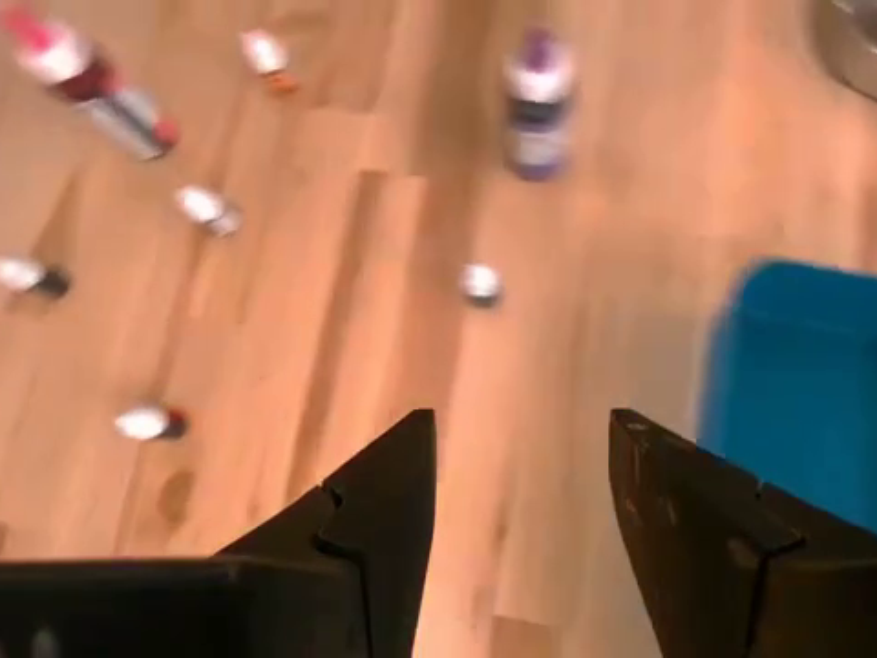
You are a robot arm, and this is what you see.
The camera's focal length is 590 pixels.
Gripper shoves the white cap at pixel (x=17, y=273) sideways, camera view: which way does it go, right or left?

Left.

If the gripper pushed the red-bodied bottle at pixel (x=57, y=55) sideways away from itself, which way would the red-bodied bottle at pixel (x=57, y=55) slide, left or right, from the camera's view?

Left.

